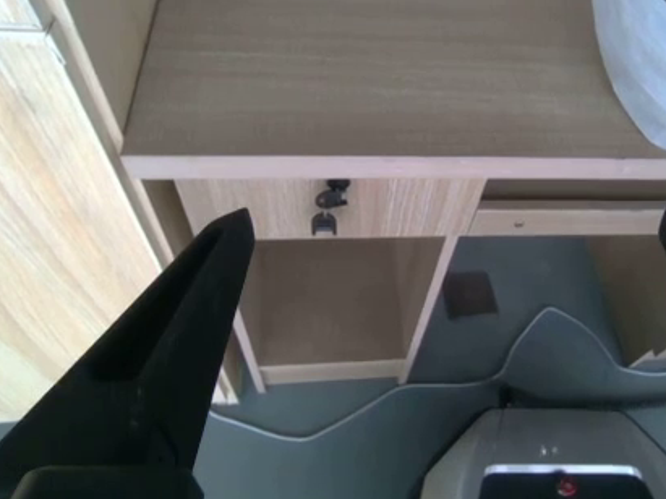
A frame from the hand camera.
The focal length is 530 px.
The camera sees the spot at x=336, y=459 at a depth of 101 centimeters.
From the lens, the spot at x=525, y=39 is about 56 centimeters away.
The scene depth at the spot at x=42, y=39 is 36 centimeters.
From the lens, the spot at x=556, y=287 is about 119 centimeters away.
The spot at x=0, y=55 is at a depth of 37 centimeters.
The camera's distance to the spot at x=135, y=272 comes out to 60 centimeters.
